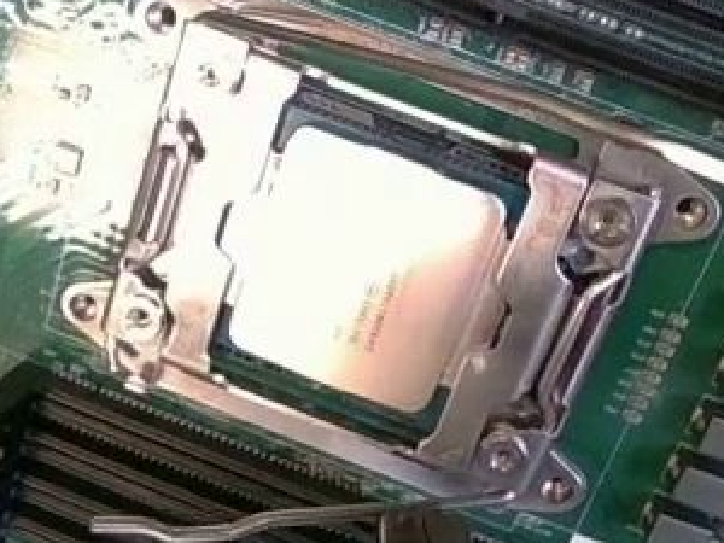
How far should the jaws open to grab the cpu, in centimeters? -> 4.3 cm
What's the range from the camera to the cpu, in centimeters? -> 15.9 cm
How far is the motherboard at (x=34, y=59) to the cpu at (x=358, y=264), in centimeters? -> 6.8 cm
